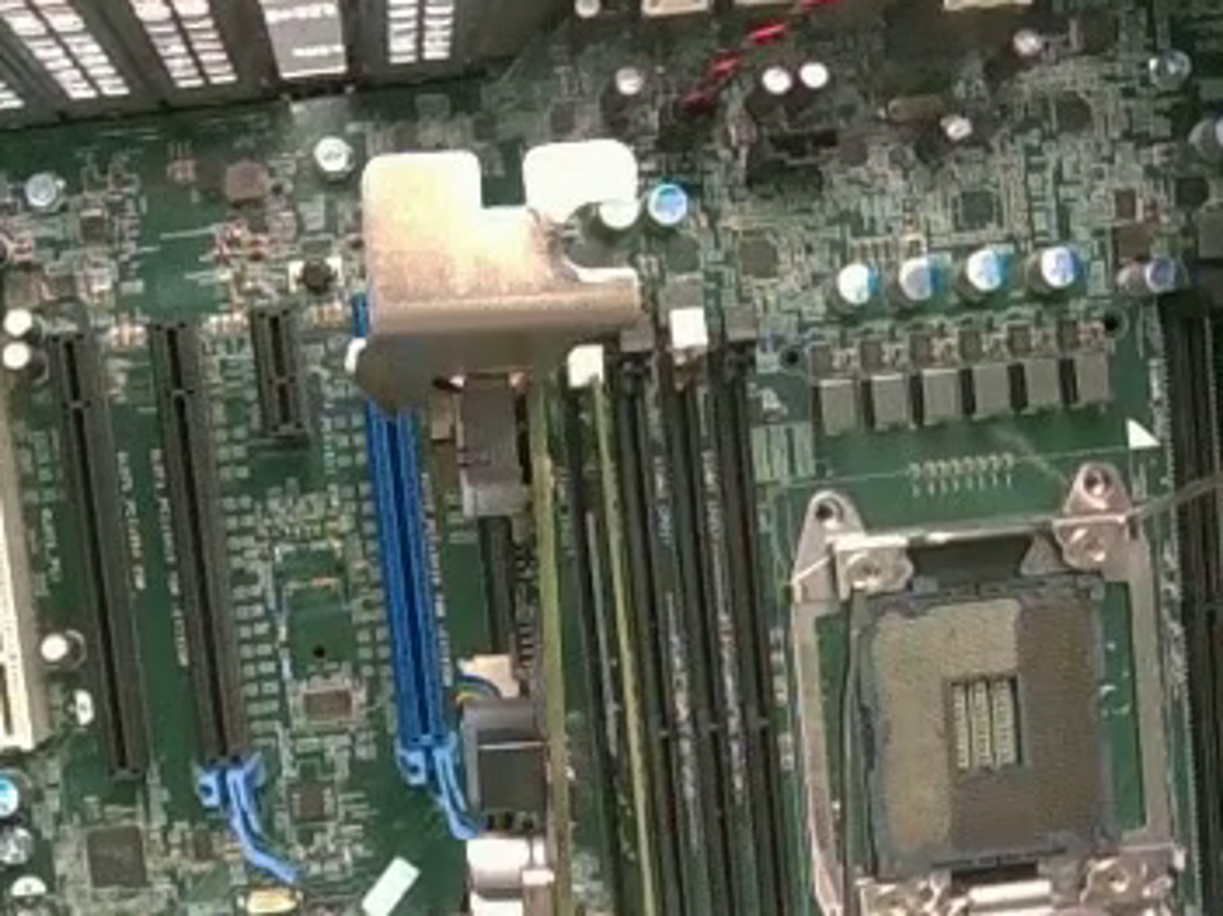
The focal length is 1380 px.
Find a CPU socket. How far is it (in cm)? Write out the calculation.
Position in the image: (973, 663)
Opposite edges: (798, 738), (1162, 703)
Apparent span = √((1162 - 798)² + (738 - 703)²) = 366 px
True span ≈ 7.7 cm
Depth = focal length × true span / apparent span = 1380 × 7.7 / 366 = 29.0 cm
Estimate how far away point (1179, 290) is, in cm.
27.2
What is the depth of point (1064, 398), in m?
0.28
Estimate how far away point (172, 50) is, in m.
0.24
